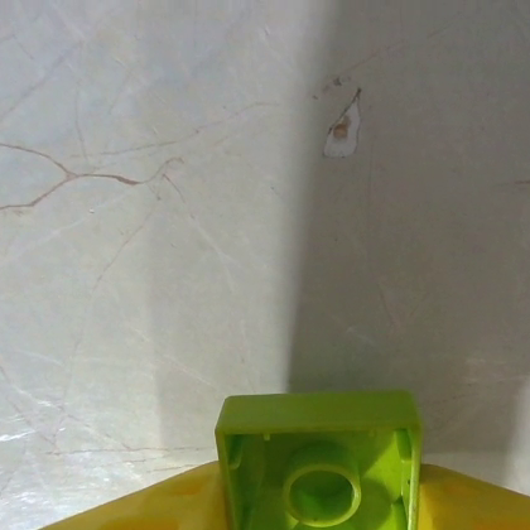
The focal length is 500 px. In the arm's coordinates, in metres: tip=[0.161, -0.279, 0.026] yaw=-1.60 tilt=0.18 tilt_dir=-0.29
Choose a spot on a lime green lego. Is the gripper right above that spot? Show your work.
Lime green lego: at (319, 499)
Spot straight below the gripper: (322, 491)
Gap right in the picture ≈ 0.000 m
Gap up in the picture ≈ 0.003 m
Picture right, in the arm's axes = (cos(yaw), sin(yaw)) = (cos(-1.60), sin(-1.60)) = (-0.029, -1.000)
Picture up, in the arm's axes = (-sin(yaw), cos(yaw)) = (1.000, -0.029)
Move = gap right · picture right + gap up · picture up = 0.000 · (-0.029, -1.000) + 0.003 · (1.000, -0.029) = (0.003, 0.000) m
New position = tip + move = (0.161, -0.279) + (0.003, 0.000) = (0.164, -0.279) m
Length of the move = √(0.003² + 0.000²) = 0.003 m
Lined up (within 0.02 m)? 0.003 < 0.02, so yes
